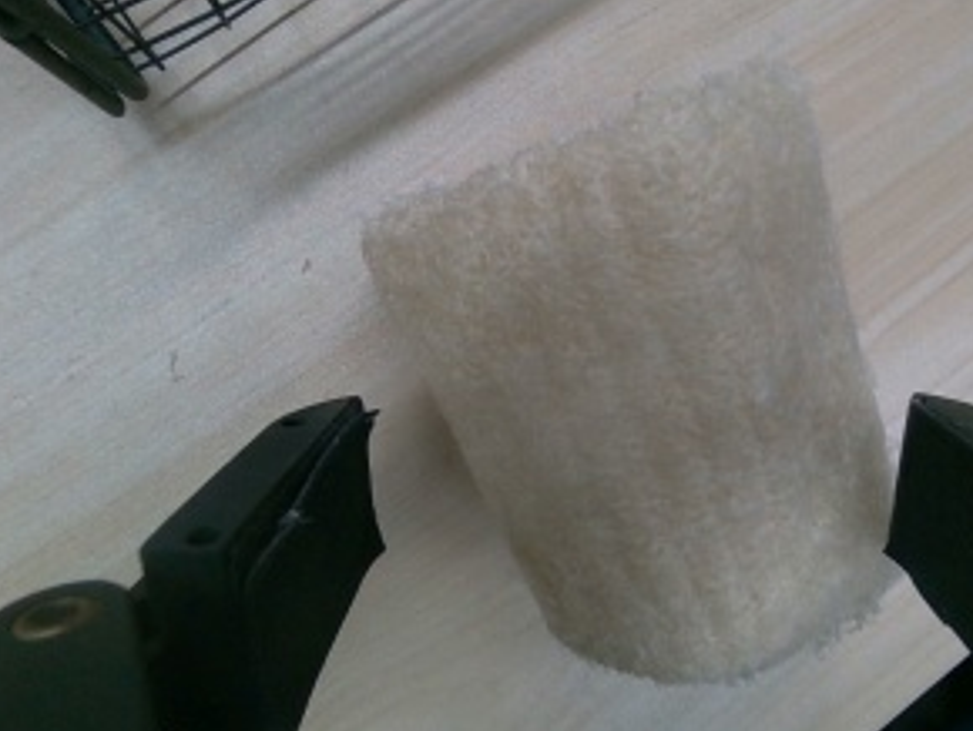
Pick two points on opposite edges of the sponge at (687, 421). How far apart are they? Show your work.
Physical size ≈ 7.2 cm
Edges: (566, 143), (788, 654)
Size in pixels = √((788 - 566)² + (654 - 143)²) = 557 px
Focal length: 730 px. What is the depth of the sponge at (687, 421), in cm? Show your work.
Distance = focal length × physical size / size in pixels = 730 × 7.2 / 557 = 9.4 cm
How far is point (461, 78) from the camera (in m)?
0.136
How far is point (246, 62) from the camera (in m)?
0.127
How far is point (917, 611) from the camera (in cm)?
17.5
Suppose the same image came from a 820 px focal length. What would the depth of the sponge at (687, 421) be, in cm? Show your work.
Distance = focal length × physical size / size in pixels = 820 × 7.2 / 557 = 10.6 cm
